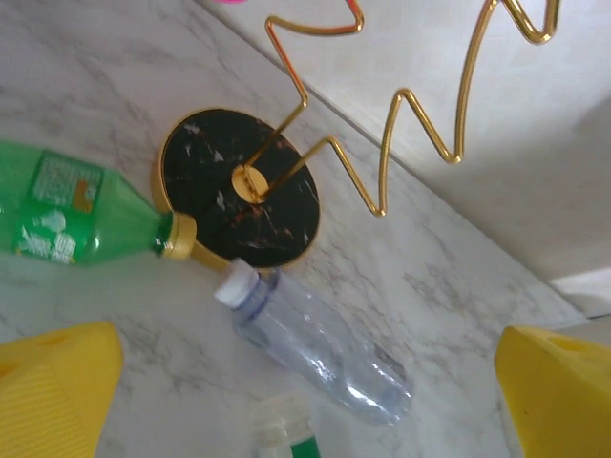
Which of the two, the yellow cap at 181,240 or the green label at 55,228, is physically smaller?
The yellow cap.

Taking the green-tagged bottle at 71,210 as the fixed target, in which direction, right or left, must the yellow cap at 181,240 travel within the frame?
Left.

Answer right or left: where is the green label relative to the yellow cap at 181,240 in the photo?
Left.

